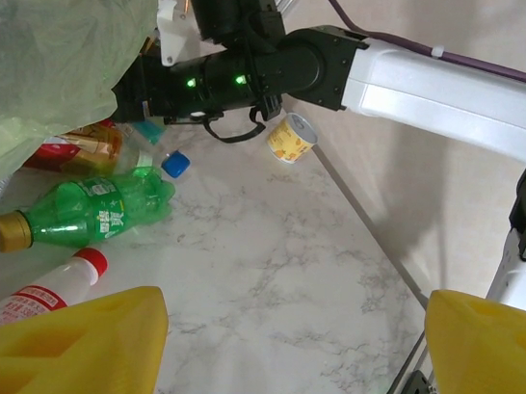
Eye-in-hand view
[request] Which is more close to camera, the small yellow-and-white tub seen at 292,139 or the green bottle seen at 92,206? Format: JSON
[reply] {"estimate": "green bottle"}
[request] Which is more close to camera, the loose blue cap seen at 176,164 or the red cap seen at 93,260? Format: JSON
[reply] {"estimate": "red cap"}
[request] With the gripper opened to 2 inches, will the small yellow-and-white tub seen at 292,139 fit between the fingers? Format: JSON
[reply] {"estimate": false}
